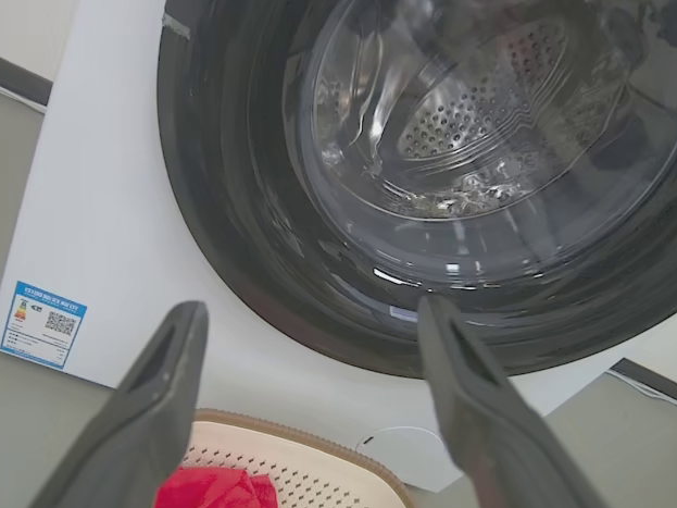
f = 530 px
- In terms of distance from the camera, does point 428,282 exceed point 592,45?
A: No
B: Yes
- B: Yes
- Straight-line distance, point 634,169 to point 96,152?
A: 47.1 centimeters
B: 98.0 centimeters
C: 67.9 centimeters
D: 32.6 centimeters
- A: 47.1 centimeters
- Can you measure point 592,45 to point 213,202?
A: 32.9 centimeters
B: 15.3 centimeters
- A: 32.9 centimeters
